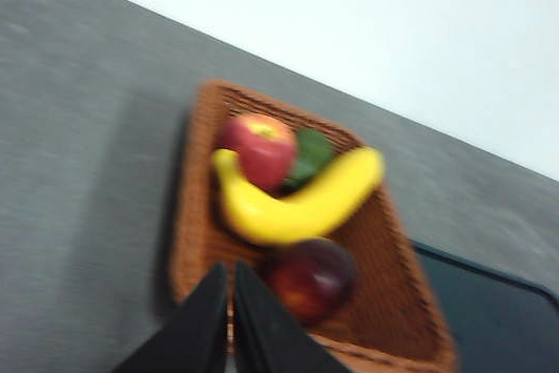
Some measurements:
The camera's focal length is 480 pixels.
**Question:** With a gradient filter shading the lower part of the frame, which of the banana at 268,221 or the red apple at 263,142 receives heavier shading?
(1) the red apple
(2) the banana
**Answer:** (2)

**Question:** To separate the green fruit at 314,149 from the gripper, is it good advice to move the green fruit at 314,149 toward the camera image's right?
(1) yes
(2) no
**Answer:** (1)

